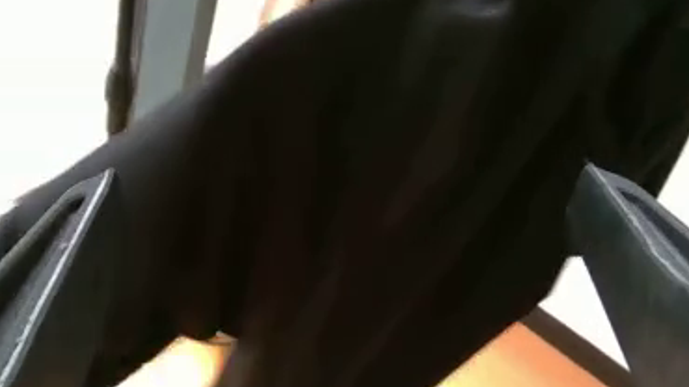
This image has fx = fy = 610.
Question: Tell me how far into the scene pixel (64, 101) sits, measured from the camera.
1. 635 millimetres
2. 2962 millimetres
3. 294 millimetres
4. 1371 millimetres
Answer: 4

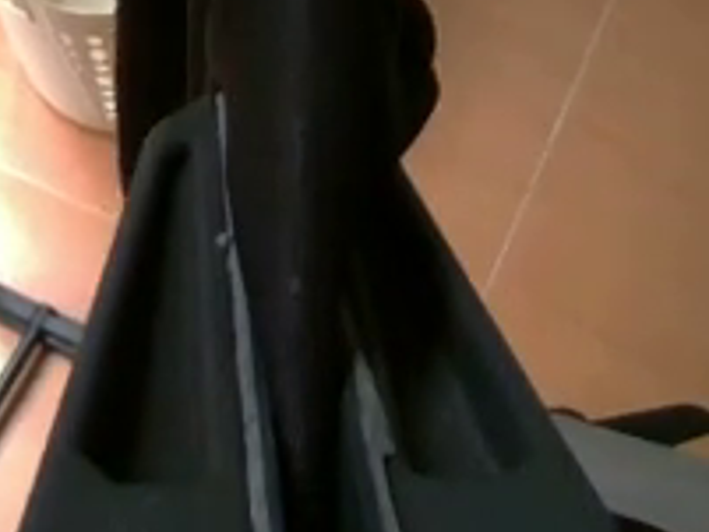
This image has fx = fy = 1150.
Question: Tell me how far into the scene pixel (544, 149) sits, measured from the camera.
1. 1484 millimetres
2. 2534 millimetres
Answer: 1

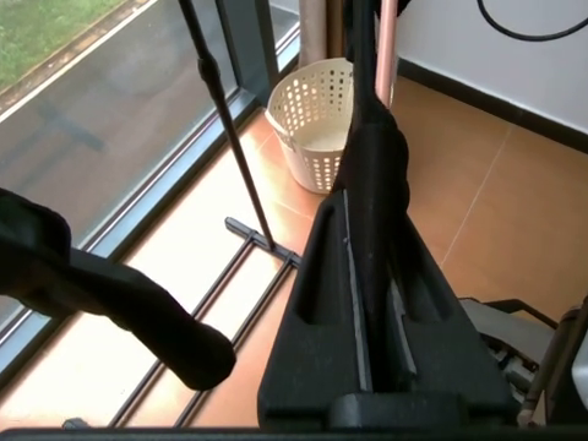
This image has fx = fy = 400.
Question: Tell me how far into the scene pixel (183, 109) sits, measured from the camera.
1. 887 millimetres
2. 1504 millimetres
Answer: 2

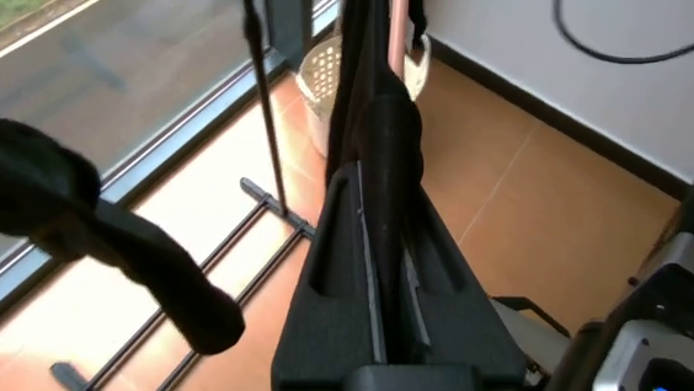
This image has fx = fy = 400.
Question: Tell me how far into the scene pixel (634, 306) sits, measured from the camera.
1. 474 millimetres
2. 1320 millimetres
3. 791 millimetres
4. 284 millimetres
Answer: 1

